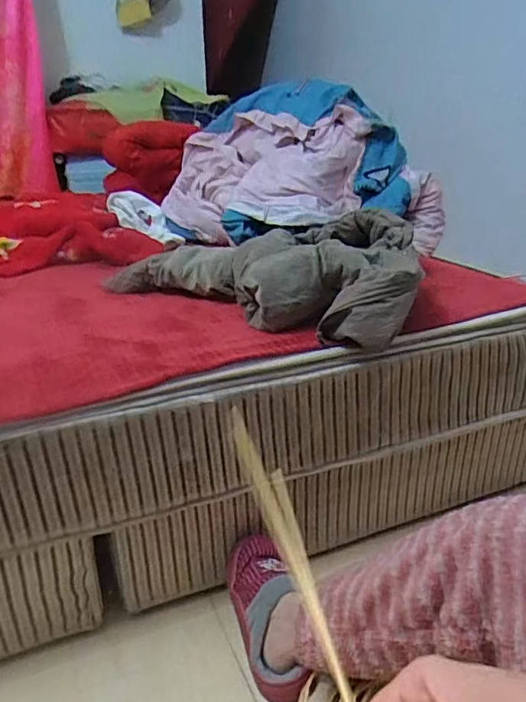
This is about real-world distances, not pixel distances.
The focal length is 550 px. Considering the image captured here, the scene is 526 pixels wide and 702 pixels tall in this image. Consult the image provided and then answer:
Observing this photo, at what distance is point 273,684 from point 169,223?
118.3 cm

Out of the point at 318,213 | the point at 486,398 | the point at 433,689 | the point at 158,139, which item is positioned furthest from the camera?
the point at 158,139

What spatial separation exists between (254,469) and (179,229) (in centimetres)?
86.7

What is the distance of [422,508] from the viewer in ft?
3.768

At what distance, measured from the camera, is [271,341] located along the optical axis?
908mm

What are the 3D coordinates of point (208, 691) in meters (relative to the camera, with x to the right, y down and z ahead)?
(-0.080, 0.498, 0.809)

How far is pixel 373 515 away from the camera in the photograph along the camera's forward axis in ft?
3.542

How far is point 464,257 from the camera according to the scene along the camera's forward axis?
7.462ft

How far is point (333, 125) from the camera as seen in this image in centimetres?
152.6

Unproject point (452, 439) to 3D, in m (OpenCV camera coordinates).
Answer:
(0.369, 0.172, 1.079)

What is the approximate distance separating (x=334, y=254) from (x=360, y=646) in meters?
0.581

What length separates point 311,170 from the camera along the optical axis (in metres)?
1.421

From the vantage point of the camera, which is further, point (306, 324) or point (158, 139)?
point (158, 139)

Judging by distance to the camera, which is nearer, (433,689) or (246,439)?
(433,689)

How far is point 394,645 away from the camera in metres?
0.665

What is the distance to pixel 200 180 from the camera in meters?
1.620

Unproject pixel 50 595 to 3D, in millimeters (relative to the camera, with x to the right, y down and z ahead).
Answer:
(-317, 365, 829)

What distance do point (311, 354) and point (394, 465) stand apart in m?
0.303

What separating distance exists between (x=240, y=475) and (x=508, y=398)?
0.589 meters

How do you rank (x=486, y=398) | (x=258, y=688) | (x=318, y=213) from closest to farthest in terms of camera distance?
1. (x=258, y=688)
2. (x=486, y=398)
3. (x=318, y=213)

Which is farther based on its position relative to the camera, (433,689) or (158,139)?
(158,139)

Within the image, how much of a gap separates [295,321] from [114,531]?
43.8 cm

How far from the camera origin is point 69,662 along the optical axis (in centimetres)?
84.7
